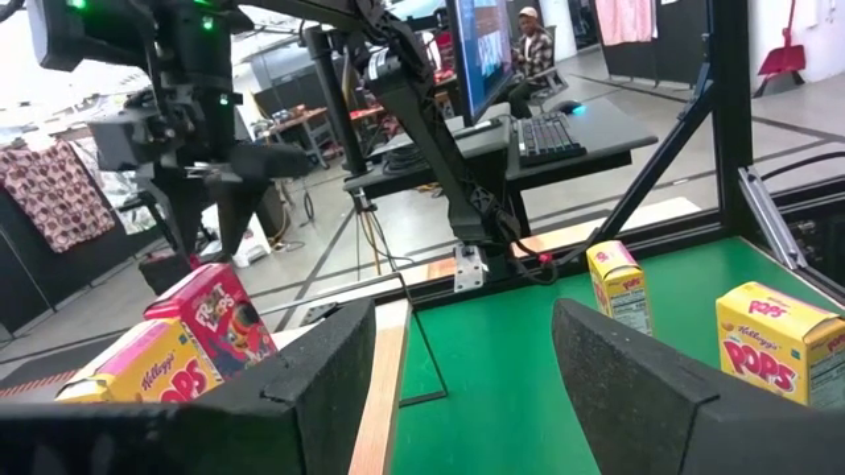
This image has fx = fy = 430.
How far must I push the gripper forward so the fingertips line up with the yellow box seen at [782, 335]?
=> Approximately 6.9 inches.
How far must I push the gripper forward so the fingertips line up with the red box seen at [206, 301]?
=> Approximately 9.4 inches.
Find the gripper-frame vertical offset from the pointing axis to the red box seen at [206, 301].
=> Down by 4.8 inches.
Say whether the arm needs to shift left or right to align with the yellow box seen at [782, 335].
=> Right.
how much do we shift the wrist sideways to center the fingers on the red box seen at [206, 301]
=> Left by 8.1 inches.
